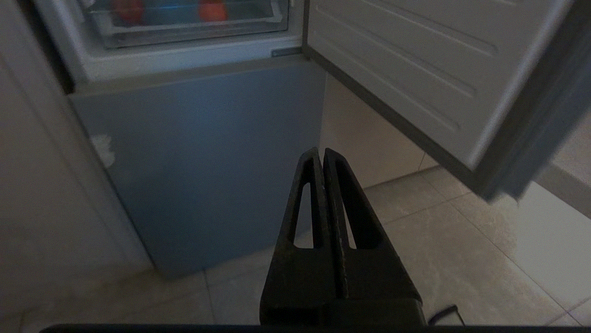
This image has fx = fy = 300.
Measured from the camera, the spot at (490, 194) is 0.428 m away.
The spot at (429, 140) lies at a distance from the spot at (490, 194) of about 0.116 m.
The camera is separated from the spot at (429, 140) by 0.473 m.
